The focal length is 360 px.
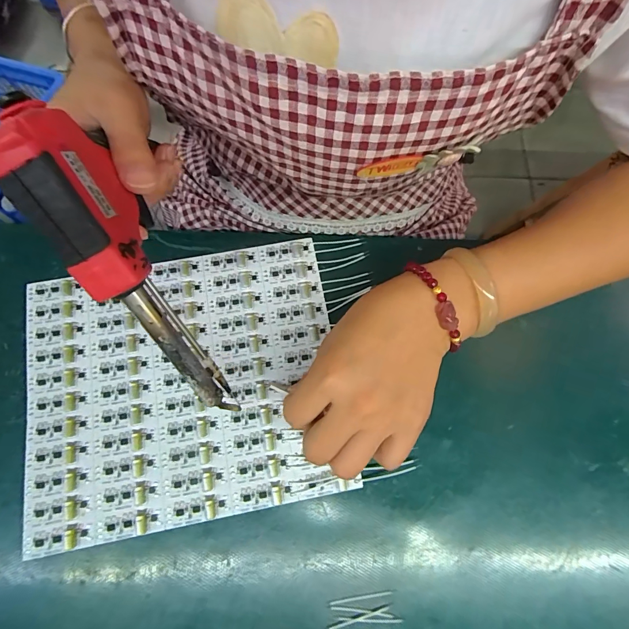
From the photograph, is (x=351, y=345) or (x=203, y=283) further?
(x=203, y=283)

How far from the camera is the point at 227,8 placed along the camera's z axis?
18.0 centimetres

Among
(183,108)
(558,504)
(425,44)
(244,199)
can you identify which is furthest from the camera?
(244,199)

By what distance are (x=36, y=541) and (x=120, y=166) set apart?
9.77 inches

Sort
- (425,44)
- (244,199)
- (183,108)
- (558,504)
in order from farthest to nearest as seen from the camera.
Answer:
(244,199) → (558,504) → (183,108) → (425,44)

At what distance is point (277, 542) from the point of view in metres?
0.247

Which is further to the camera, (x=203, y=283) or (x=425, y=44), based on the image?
(x=203, y=283)

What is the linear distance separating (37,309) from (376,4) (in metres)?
0.305

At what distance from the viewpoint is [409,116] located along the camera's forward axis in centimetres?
18.7

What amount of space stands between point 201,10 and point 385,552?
34.2cm

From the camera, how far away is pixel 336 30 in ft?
0.582

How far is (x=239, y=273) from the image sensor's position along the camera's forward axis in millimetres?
294

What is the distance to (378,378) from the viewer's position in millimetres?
198

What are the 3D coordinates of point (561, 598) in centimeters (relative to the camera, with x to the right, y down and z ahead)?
(16.9, 19.5, 24.5)

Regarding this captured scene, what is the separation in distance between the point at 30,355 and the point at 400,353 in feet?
0.891

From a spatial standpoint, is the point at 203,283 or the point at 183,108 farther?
the point at 203,283

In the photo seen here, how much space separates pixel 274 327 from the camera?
0.934 ft

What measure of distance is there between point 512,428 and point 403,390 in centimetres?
12.8

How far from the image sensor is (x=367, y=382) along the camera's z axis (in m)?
0.197

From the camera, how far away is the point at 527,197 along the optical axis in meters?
1.110

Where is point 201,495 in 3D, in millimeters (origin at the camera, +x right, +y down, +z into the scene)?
(-79, 126, 251)

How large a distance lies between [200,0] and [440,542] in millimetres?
354

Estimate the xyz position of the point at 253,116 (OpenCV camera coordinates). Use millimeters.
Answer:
(-35, -113, 205)
